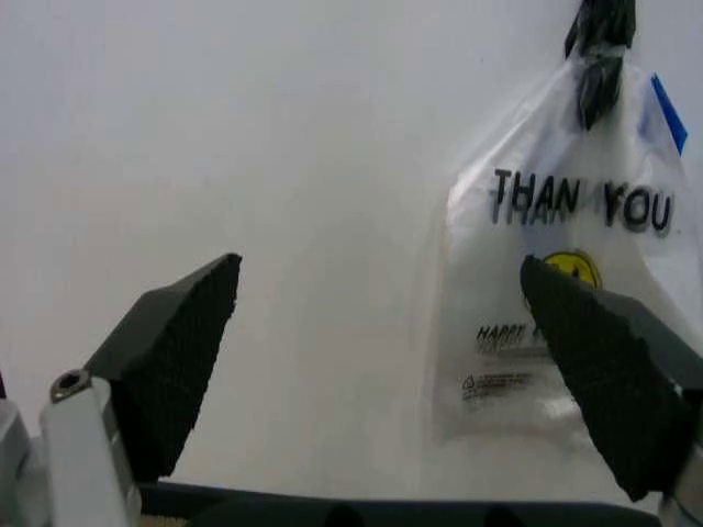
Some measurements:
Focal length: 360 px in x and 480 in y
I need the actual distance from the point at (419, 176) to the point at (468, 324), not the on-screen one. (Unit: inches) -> 5.8
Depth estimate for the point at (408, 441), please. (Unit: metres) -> 0.536
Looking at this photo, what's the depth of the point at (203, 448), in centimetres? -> 55.3
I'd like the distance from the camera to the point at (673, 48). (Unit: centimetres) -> 39.8
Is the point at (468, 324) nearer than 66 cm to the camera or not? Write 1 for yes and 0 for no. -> 1
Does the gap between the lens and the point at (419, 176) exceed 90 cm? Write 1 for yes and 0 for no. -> 0
